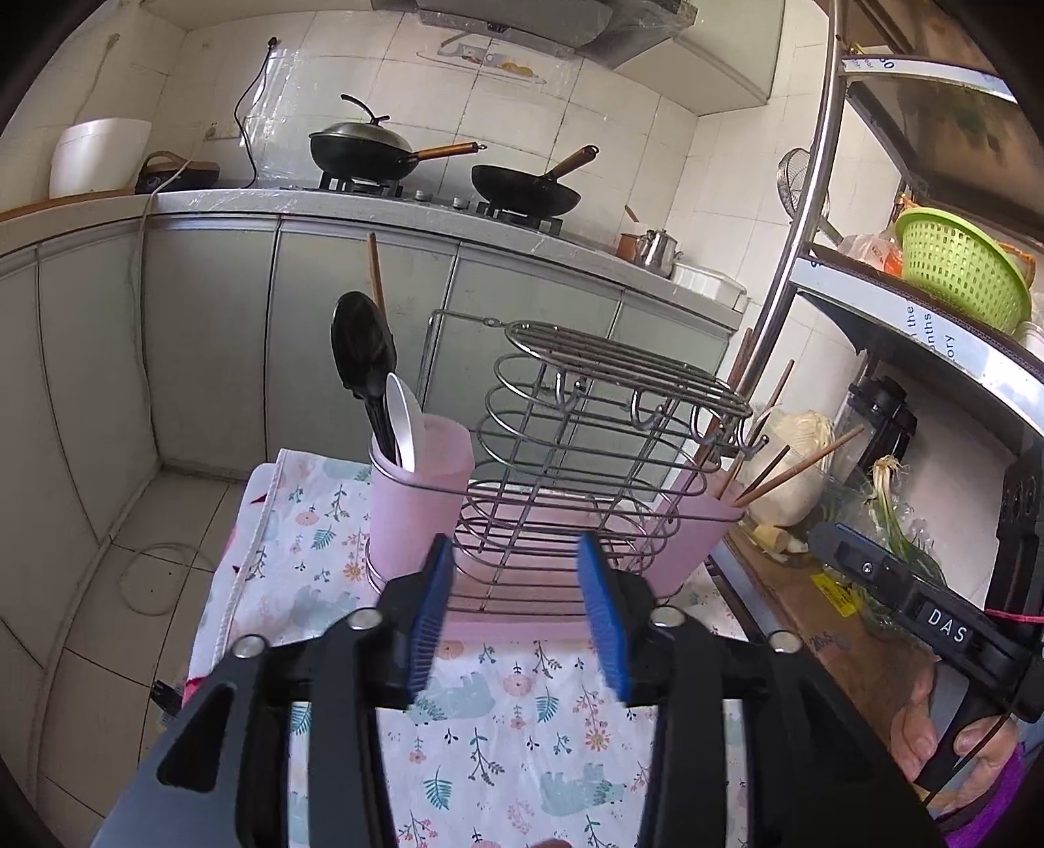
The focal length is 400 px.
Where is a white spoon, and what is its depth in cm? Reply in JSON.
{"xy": [404, 410], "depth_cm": 18.9}
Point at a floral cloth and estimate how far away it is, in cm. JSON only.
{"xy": [516, 746], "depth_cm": 22.6}
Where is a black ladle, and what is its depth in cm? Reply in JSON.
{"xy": [360, 336], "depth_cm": 17.8}
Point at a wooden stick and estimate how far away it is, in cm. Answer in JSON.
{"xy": [791, 472], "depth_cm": 23.8}
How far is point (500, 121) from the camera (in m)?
1.034
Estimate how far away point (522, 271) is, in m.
0.810
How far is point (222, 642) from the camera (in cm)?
19.9
